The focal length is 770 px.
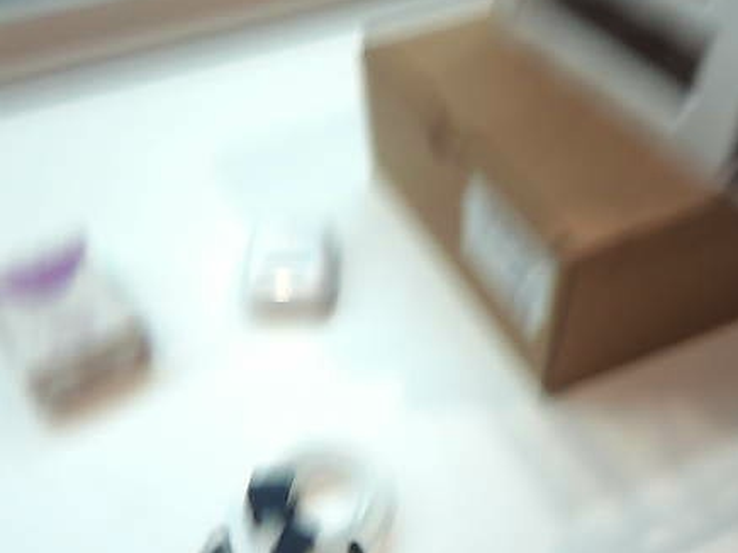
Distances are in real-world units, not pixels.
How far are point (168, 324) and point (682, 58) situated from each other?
0.809 ft

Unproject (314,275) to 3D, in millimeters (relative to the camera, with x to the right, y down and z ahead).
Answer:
(-25, 0, 351)

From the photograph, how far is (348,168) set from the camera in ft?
1.44

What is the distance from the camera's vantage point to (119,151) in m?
0.46

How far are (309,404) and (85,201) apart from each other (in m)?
0.19

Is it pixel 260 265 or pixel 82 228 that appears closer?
pixel 260 265

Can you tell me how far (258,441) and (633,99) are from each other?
0.20m

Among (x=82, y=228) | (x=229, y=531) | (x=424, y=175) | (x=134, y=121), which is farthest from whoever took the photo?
(x=134, y=121)

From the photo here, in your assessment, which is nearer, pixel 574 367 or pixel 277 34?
pixel 574 367

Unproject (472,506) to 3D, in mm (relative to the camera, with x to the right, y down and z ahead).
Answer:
(39, 87, 294)

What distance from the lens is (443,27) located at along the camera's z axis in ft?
1.20

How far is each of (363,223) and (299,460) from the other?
5.60 inches

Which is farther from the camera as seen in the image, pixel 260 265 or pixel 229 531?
pixel 260 265

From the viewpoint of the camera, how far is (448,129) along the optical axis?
0.32 metres

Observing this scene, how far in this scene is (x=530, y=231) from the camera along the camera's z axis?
0.28 metres

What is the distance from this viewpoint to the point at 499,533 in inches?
11.27

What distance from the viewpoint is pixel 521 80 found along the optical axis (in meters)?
0.33

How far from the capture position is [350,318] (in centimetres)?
36.1

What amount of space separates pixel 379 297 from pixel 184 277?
9.9 cm

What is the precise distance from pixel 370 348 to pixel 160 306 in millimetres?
106

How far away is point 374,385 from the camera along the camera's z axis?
0.33m

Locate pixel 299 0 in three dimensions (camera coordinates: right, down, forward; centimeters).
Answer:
(-5.3, -20.8, 57.9)

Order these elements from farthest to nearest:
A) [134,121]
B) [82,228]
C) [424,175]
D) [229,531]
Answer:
[134,121], [82,228], [424,175], [229,531]
